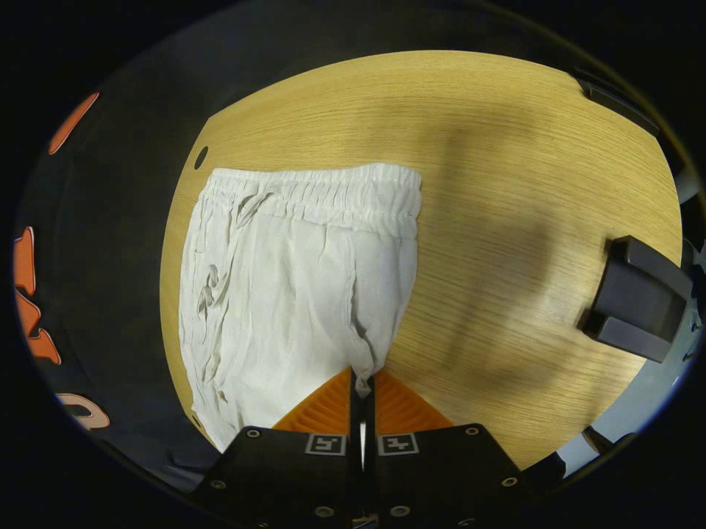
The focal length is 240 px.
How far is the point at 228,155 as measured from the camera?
282 mm

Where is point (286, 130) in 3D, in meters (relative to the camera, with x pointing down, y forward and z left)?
(-0.164, 0.208, 0.072)

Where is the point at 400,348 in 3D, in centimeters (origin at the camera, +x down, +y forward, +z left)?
(5.8, 13.2, -2.9)

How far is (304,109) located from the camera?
0.199 meters

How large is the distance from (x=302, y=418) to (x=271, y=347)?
11.0 cm

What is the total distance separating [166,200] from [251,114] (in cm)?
36.4

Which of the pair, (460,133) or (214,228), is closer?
(460,133)

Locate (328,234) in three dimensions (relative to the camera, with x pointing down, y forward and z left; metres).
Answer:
(-0.022, 0.154, 0.016)

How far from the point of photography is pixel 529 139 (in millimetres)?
89

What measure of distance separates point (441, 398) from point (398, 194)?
14.3cm

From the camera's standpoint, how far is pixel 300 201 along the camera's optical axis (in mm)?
171

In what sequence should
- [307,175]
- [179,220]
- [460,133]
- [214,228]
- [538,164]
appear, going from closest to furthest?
1. [538,164]
2. [460,133]
3. [307,175]
4. [214,228]
5. [179,220]

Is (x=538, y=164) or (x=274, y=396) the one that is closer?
(x=538, y=164)

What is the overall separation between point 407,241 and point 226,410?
0.345 m

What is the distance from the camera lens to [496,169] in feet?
0.340

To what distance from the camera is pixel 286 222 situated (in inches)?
6.93

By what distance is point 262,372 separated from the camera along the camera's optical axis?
0.608ft

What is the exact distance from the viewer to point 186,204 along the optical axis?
0.367 m

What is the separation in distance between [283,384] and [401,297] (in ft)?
0.443

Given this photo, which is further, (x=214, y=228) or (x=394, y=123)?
(x=214, y=228)

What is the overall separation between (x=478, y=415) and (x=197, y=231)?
0.388 meters

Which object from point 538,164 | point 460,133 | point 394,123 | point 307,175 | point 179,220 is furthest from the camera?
point 179,220

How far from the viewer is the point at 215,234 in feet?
0.810
